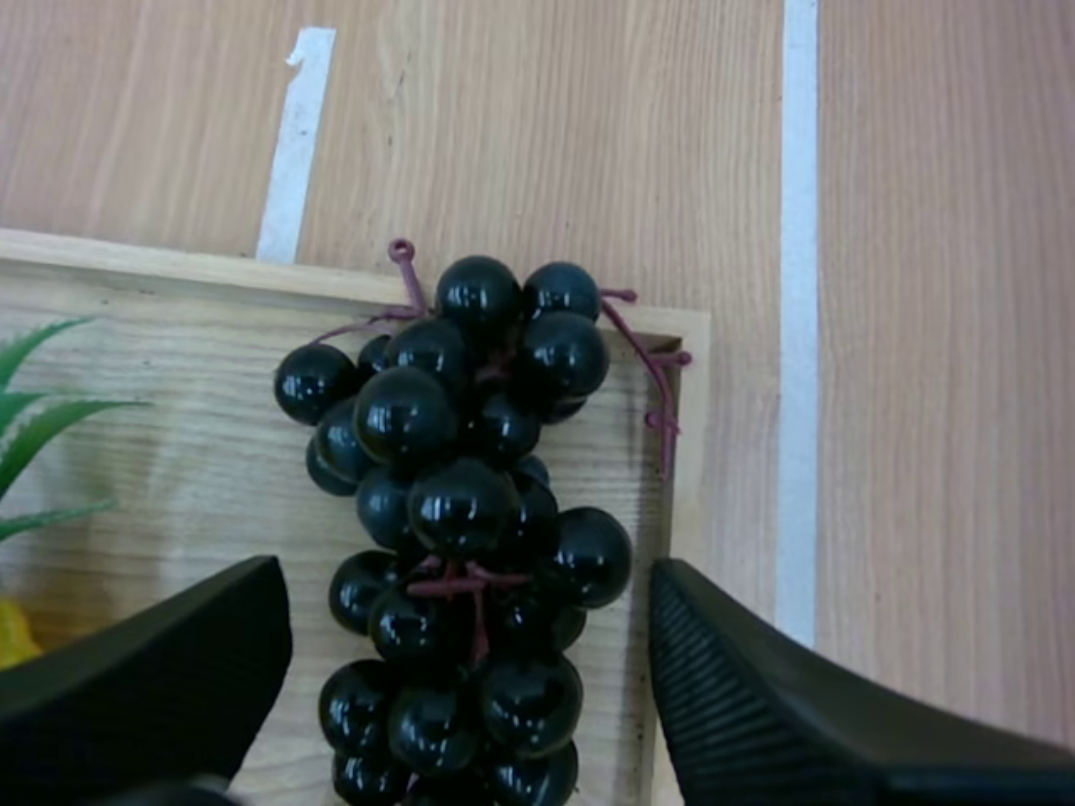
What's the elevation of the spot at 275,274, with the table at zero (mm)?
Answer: 23 mm
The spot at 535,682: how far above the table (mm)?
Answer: 60 mm
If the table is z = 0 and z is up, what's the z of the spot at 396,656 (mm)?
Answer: 45 mm
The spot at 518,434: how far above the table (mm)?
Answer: 50 mm
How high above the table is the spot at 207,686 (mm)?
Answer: 95 mm
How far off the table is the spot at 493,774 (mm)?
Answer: 43 mm
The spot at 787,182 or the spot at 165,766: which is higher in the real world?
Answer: the spot at 165,766
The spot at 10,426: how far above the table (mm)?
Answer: 52 mm
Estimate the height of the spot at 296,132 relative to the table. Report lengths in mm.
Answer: 0 mm
